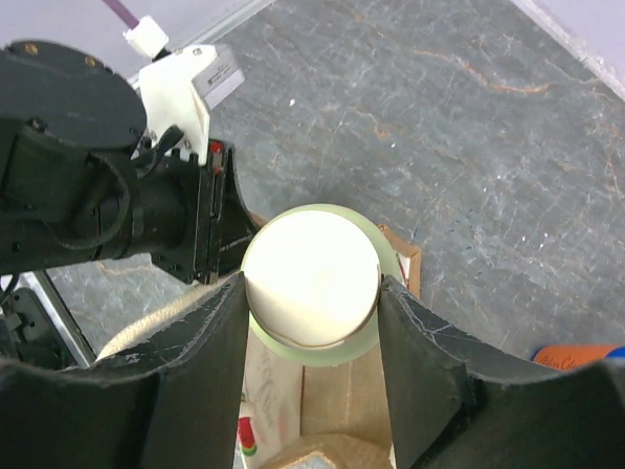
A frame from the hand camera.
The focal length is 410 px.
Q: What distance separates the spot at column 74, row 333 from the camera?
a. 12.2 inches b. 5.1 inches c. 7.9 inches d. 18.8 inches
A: d
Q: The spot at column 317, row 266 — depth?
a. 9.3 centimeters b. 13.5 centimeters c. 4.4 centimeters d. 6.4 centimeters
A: b
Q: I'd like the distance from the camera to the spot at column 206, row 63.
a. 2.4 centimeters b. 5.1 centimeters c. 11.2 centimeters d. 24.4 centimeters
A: d
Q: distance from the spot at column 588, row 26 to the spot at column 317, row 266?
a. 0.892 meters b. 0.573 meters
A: b
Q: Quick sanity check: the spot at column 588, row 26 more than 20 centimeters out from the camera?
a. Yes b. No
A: a
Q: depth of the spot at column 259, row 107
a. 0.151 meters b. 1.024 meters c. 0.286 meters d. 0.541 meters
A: d
